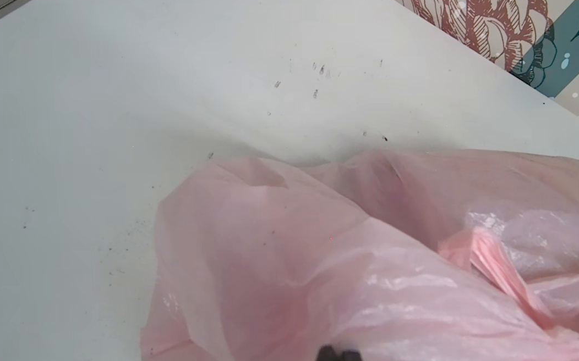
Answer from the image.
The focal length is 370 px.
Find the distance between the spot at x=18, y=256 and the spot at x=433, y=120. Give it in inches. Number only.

15.3

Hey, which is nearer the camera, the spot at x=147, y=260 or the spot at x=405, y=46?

spot at x=147, y=260

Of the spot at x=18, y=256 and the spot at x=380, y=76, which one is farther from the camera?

spot at x=380, y=76

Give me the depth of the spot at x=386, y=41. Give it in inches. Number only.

18.3

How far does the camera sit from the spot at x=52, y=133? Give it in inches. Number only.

10.9

